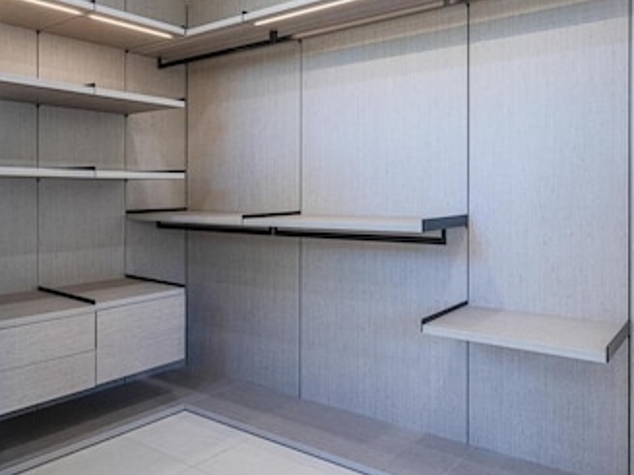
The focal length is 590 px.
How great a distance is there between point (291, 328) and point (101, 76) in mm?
1971

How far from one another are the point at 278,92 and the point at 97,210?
135 cm

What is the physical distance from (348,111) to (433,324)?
1.35 metres

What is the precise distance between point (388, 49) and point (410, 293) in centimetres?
131

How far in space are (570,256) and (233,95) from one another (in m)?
2.17

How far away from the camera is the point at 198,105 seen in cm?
403

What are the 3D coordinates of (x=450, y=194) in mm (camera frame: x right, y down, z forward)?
(637, -223, 3132)

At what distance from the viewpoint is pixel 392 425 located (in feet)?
10.9

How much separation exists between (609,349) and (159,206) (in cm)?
268

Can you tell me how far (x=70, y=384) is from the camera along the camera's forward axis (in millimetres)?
2809

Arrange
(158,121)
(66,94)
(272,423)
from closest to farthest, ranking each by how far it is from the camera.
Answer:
(66,94) → (272,423) → (158,121)

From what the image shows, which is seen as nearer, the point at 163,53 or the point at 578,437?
the point at 578,437

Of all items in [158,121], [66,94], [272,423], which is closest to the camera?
[66,94]

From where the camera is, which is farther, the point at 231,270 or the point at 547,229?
the point at 231,270

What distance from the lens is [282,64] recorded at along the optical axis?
364cm

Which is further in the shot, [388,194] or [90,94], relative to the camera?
[388,194]

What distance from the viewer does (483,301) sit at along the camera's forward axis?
3.09 metres

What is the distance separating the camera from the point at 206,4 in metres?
3.95

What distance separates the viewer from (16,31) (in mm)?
2957

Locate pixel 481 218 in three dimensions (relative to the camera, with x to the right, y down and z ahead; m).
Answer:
(0.76, -0.10, 3.07)

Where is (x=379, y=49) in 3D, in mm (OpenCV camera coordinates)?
(316, -1030, 3280)

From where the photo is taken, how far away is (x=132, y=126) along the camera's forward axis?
12.1ft

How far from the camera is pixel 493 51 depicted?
117 inches
